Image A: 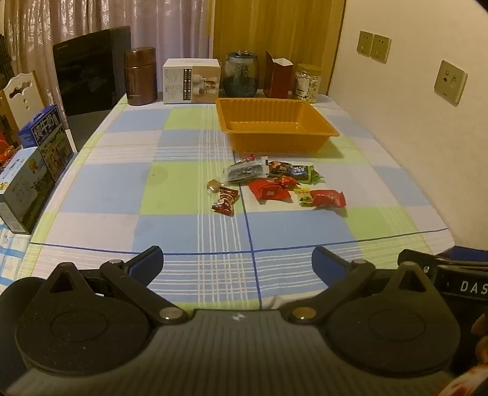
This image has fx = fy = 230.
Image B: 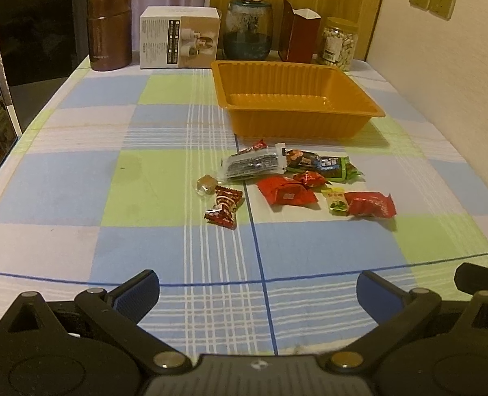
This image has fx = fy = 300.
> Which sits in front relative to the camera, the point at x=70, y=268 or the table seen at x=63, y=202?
The point at x=70, y=268
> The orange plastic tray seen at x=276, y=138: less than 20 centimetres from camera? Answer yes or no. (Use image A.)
No
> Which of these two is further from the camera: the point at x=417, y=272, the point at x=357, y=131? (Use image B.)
The point at x=357, y=131
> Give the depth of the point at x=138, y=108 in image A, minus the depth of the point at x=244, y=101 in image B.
9.8 centimetres
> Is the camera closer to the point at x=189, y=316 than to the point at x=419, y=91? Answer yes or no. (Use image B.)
Yes
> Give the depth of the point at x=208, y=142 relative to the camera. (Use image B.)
45.9 centimetres
